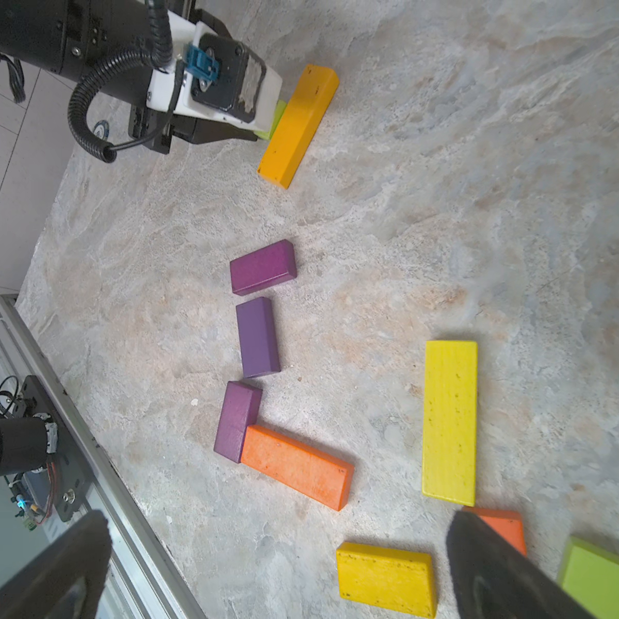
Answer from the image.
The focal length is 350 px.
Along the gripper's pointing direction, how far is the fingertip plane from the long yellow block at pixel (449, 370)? 0.121 meters
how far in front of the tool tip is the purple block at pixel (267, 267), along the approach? 0.228 meters
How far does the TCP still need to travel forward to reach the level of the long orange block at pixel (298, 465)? 0.130 meters
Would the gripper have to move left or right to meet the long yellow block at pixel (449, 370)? Right
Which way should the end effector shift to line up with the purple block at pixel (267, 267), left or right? Left
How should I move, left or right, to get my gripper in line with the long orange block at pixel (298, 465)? Right
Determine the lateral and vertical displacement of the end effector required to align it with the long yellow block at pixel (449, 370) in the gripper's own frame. Right by 0.105 meters, down by 0.031 meters
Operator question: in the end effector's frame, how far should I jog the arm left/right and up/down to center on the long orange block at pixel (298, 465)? Right by 0.014 meters, down by 0.117 meters
